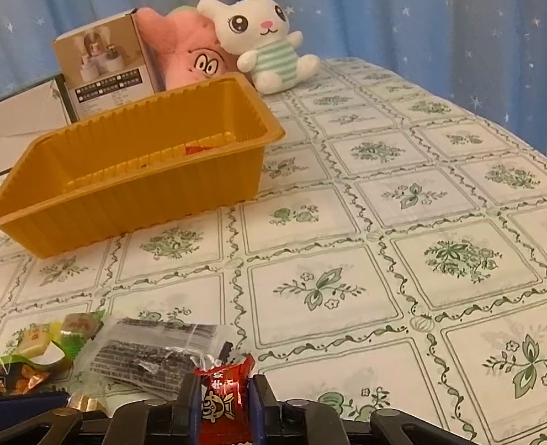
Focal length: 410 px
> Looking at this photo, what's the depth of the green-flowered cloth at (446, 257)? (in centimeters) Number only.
25.6
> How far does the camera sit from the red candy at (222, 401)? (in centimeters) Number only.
11.6
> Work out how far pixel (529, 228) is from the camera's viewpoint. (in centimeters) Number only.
26.6
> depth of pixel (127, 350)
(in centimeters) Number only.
20.5
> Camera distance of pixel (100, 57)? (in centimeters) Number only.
56.6
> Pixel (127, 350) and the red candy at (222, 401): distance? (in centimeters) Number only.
11.0
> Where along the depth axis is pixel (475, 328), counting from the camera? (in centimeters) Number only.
20.4
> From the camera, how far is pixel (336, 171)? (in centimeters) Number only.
37.8
